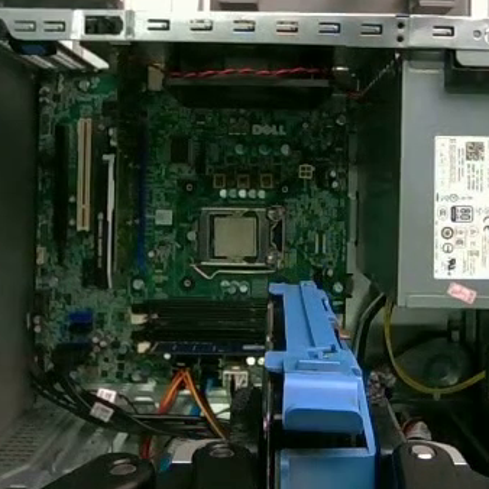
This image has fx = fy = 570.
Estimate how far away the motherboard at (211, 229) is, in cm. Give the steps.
Actual span ~ 24.2 cm
Endpoints: (38, 224), (347, 234)
Span in the image = sqrt((347 - 38)**2 + (234 - 224)**2) = 309 px
Depth = focal length * actual span / span in the image = 570 * 24.2 / 309 = 44.6 cm
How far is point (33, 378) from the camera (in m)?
0.431
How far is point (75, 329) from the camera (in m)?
0.438
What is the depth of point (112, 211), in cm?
37.7
